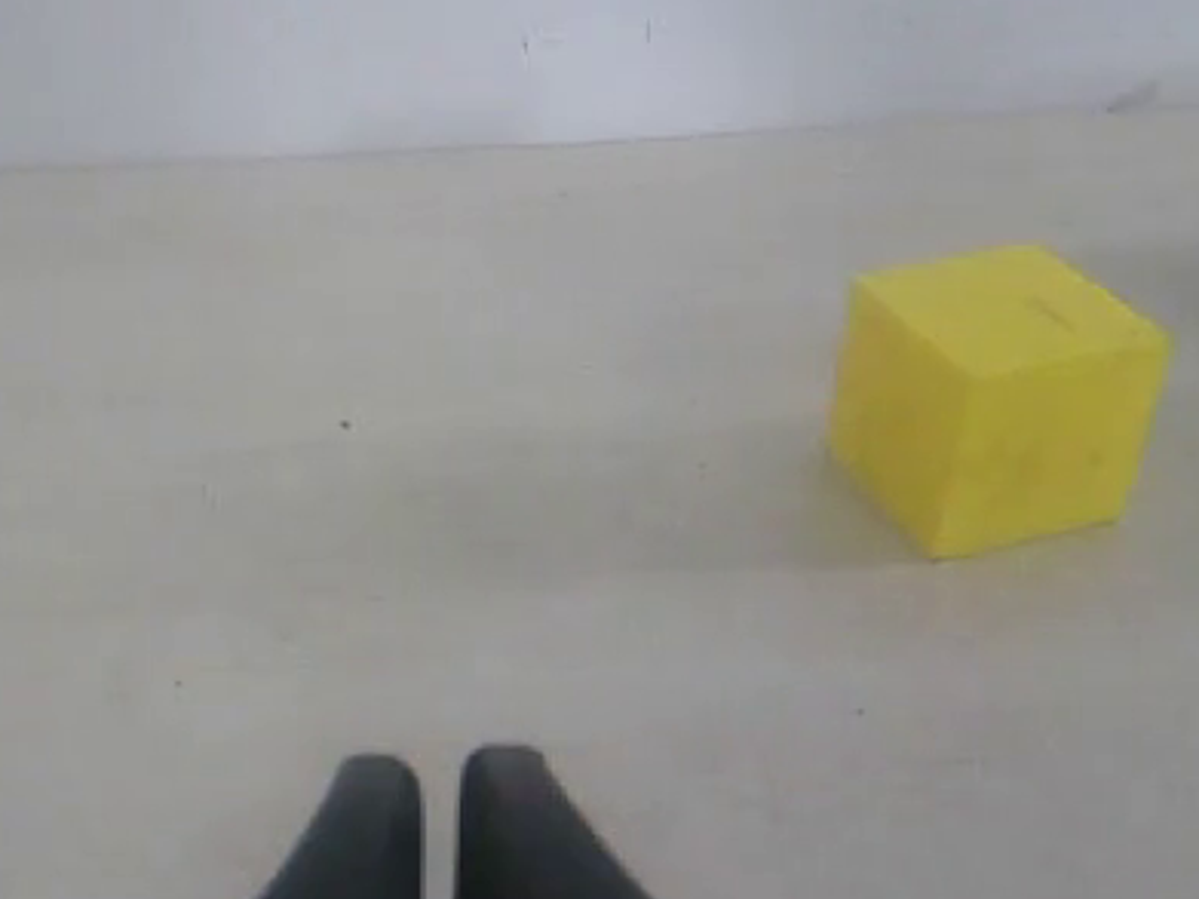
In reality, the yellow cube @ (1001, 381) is 9 cm wide.
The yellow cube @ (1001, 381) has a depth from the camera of 37 cm.
